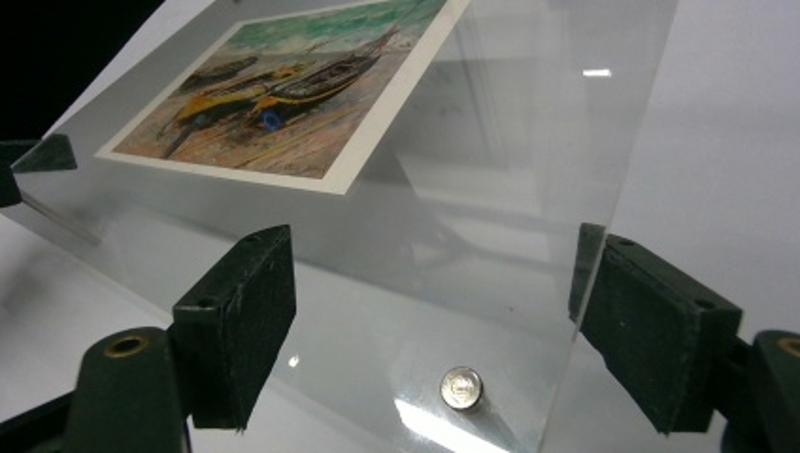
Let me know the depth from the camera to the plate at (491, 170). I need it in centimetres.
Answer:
17.2 centimetres
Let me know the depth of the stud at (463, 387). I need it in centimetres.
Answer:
13.2 centimetres
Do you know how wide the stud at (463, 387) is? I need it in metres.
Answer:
0.014 metres
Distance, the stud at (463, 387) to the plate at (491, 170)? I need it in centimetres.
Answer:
8.8 centimetres
